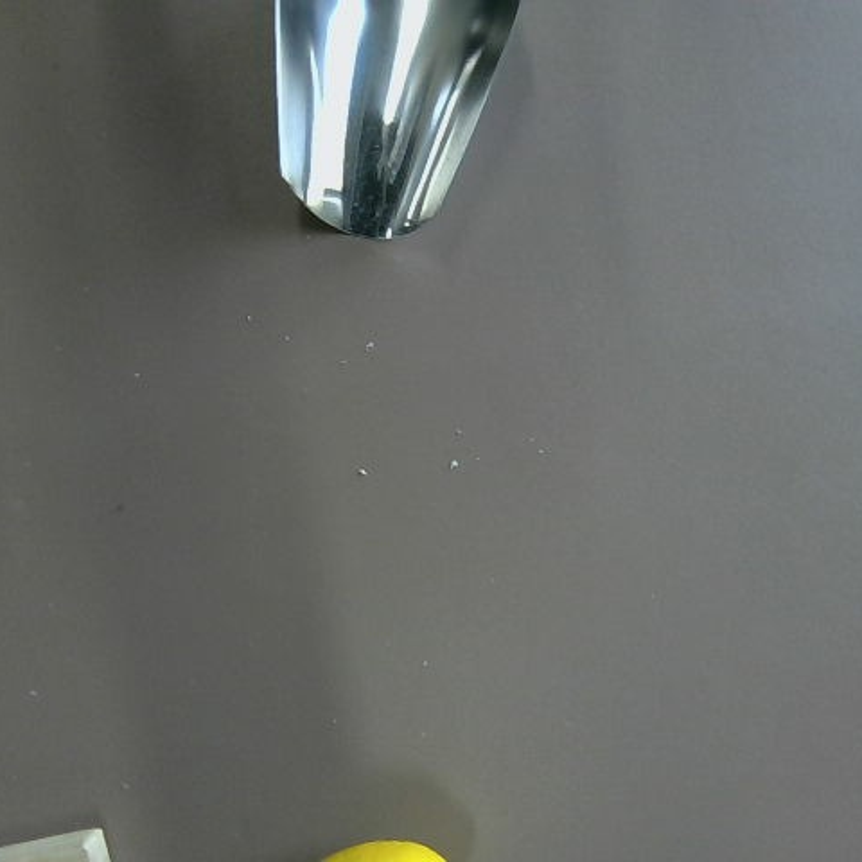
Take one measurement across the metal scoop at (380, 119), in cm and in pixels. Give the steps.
True size ≈ 7.9 cm
Endpoints: (279, 119), (476, 119)
Apparent size = 476 − 279 = 197 px
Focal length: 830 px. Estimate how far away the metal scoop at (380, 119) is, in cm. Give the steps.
Depth = focal length × true size ÷ apparent size = 830 × 7.9 ÷ 197 = 33.3 cm
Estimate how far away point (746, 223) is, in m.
0.36
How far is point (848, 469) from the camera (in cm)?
35.7
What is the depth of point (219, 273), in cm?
35.8
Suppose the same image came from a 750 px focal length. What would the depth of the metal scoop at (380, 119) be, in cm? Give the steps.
Depth = focal length × true size ÷ apparent size = 750 × 7.9 ÷ 197 = 30.1 cm
